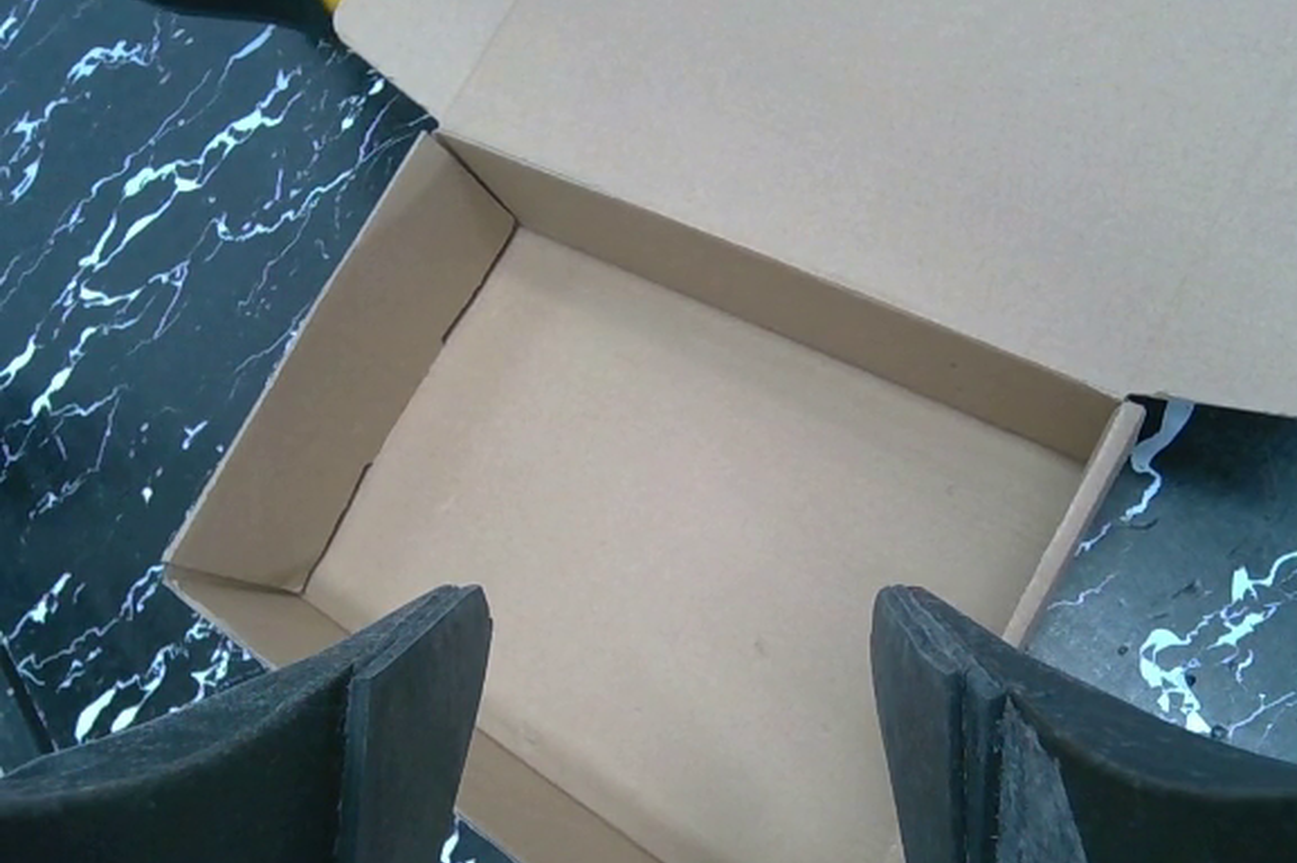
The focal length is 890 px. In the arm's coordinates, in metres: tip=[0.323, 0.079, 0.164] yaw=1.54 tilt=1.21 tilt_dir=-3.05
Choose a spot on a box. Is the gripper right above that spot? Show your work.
Box: at (756, 306)
Where the gripper would land: (828, 693)
Error right in the picture ≈ -0.016 m
Error up in the picture ≈ 0.131 m
Picture right, in the arm's axes = (cos(yaw), sin(yaw)) = (cos(1.54), sin(1.54)) = (0.031, 1.000)
Picture up, in the arm's axes = (-sin(yaw), cos(yaw)) = (-1.000, 0.031)
Move = error right * picture right + error up * picture up = -0.016 * (0.031, 1.000) + 0.131 * (-1.000, 0.031) = (-0.131, -0.012) m
New position = tip + move = (0.323, 0.079) + (-0.131, -0.012) = (0.192, 0.067) m
Distance to move = sqrt((-0.131)^2 + (-0.012)^2) = 0.132 m
Lined up (within 0.02 m)? 0.132 >= 0.02, so no
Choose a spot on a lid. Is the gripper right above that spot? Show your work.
Lid: at (1152, 176)
Where the gripper would land: (828, 693)
Error right in the picture ≈ 0.104 m
Error up in the picture ≈ 0.125 m
Picture right, in the arm's axes = (cos(yaw), sin(yaw)) = (cos(1.54), sin(1.54)) = (0.031, 1.000)
Picture up, in the arm's axes = (-sin(yaw), cos(yaw)) = (-1.000, 0.031)
Move = error right * picture right + error up * picture up = 0.104 * (0.031, 1.000) + 0.125 * (-1.000, 0.031) = (-0.122, 0.108) m
New position = tip + move = (0.323, 0.079) + (-0.122, 0.108) = (0.201, 0.187) m
Distance to move = sqrt((-0.122)^2 + 0.108^2) = 0.163 m
Lined up (within 0.02 m)? 0.163 >= 0.02, so no
